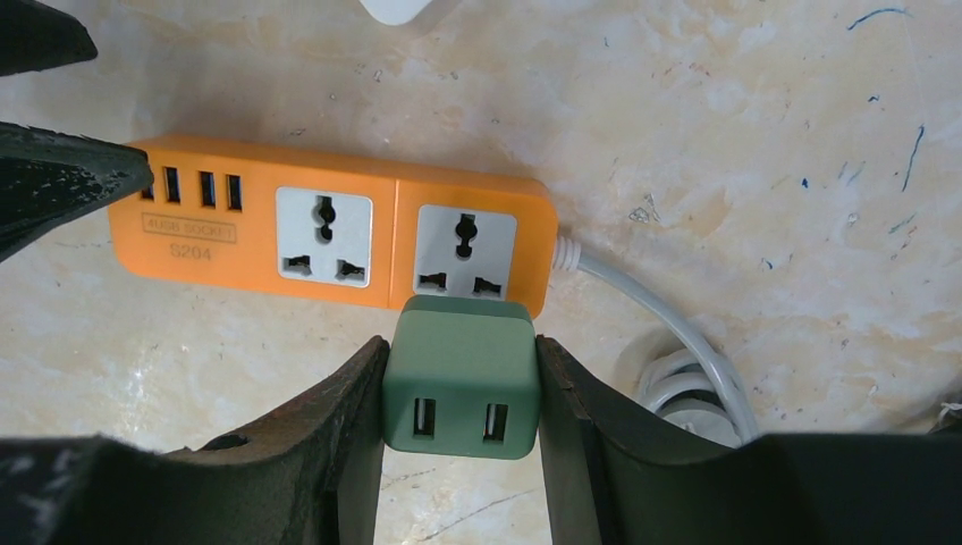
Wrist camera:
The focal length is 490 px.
Q1. If the robot turned its wrist camera as little as possible so that the orange power strip just slipped out of view, would it turn left or right?
A. left B. right
A1. B

Q2. If the green plug were turned to face the orange power strip, would it be facing to the left or right in the photo?
A. right B. left
A2. B

